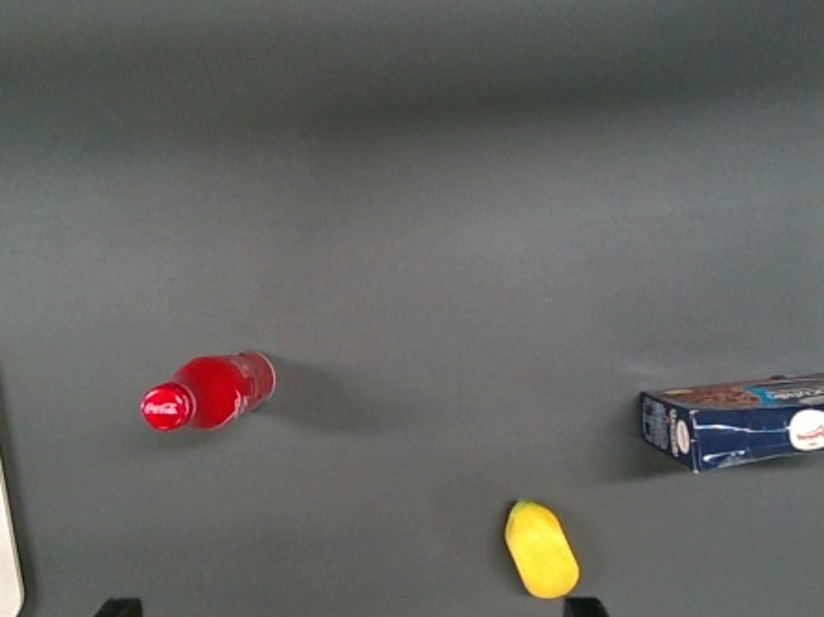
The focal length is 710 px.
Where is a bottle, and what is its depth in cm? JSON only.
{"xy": [217, 388], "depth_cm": 47.3}
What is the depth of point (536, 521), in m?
0.568
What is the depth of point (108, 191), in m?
0.594
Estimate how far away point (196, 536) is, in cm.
61.2
